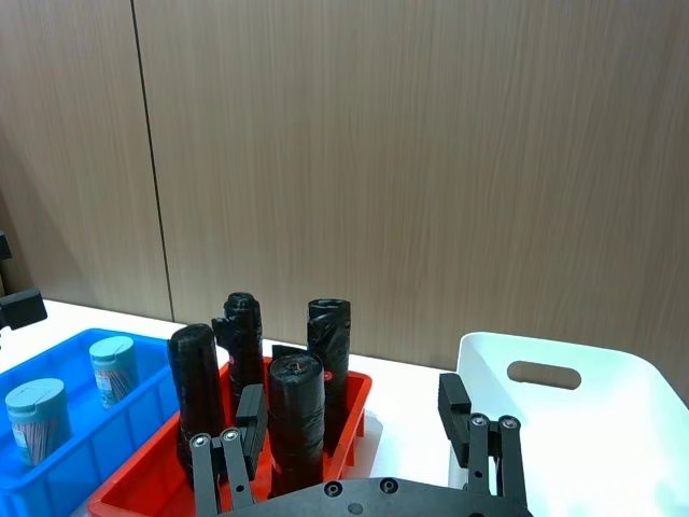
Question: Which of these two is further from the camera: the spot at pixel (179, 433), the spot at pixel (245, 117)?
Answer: the spot at pixel (245, 117)

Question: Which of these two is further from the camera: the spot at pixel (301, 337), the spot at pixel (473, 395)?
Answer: the spot at pixel (301, 337)

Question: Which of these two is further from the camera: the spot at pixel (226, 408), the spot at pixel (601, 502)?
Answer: the spot at pixel (226, 408)

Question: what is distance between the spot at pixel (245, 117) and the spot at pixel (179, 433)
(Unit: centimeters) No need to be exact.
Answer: 41 cm

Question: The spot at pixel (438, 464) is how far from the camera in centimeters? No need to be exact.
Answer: 45 cm

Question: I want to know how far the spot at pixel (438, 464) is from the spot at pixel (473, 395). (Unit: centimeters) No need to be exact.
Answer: 9 cm

